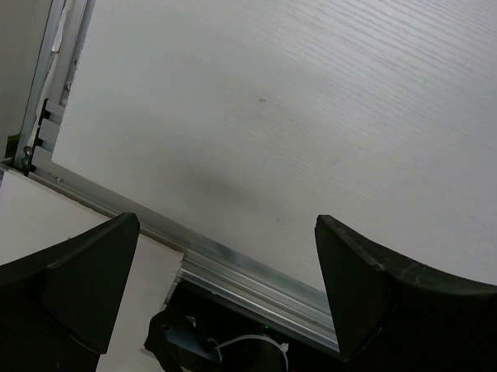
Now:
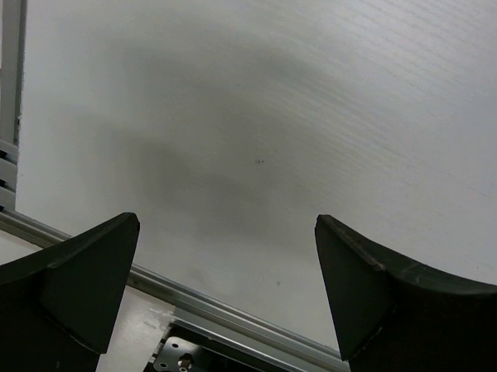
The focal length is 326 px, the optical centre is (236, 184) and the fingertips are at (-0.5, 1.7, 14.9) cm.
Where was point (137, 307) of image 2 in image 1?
[150, 255]
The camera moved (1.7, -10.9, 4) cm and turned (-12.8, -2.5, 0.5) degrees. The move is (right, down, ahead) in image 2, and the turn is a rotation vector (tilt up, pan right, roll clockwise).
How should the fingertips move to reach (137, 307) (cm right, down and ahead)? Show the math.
Same point in image 1: (150, 255)
Lens distortion: small
Without the rotation = (150, 255) rotated by (12.8, 2.5, -0.5) degrees = (167, 181)
Disparity in y = 181 - 307 = -126 px
Pixels from centre = 181 - 184 = -3 px
Depth = (focal length * move down - pixels from centre * move ahead) / disparity = (326 * (-10.9) - (-3) * 4) / (-126) = (-3553.4 - (-12)) / (-126) = -3541.4 / (-126) = 28.1 cm
Right of the camera = (x - centre x) * depth / focal length = (137 - 236) * 28.1 / 326 = -8.5 cm
Down from the camera = (y - centre y) * depth / focal length = (307 - 184) * 28.1 / 326 = 10.6 cm
From the fingertips = (right, down, depth) - fingertips = (-8.5, 10.6, 28.1) - (-0.5, 1.7, 14.9) = (-8.0, 8.9, 13.2) cm
If I closed now, would that point be between the fingertips? no
